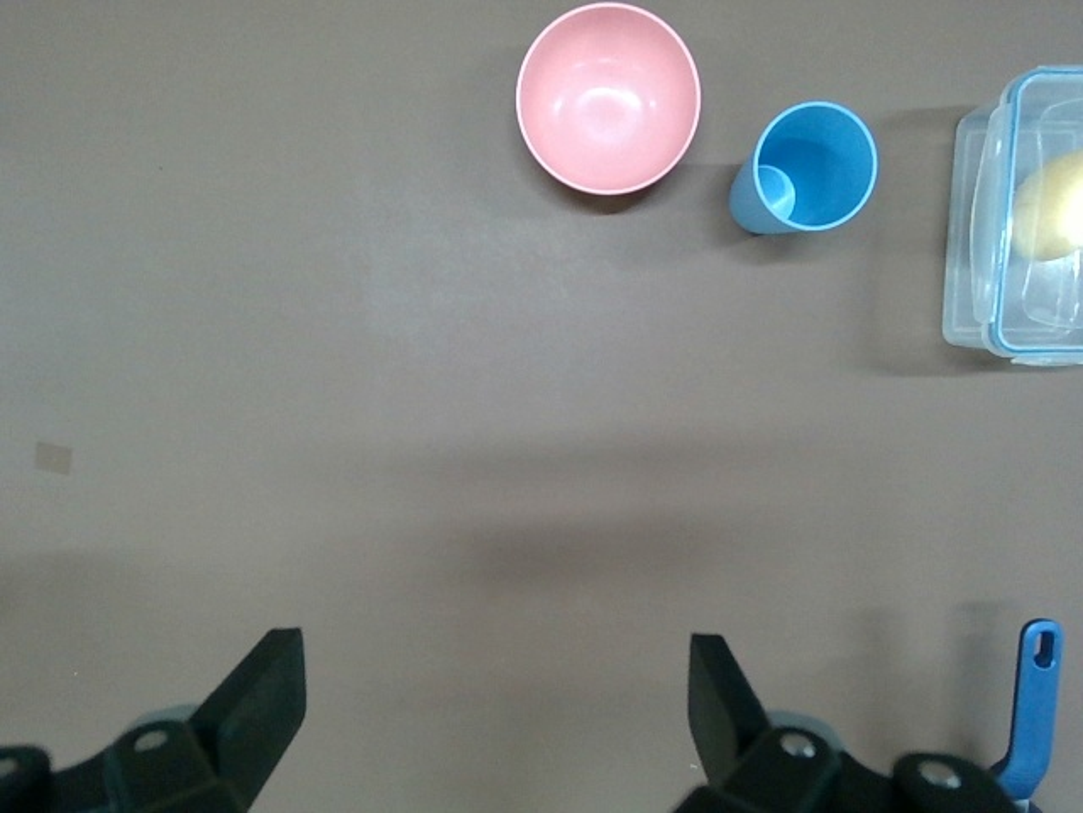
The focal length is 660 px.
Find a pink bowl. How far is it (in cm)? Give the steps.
Pixel: (606, 94)
Edges: (516, 98), (699, 98)
Size in the image = 699 - 516 = 183 px
Actual size ≈ 13.6 cm
Distance = focal length × actual size / size in the image = 660 × 13.6 / 183 = 49.0 cm
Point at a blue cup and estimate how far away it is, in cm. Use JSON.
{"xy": [806, 178], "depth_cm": 51.4}
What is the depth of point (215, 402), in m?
0.551
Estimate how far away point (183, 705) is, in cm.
58.0
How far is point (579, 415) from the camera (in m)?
0.556
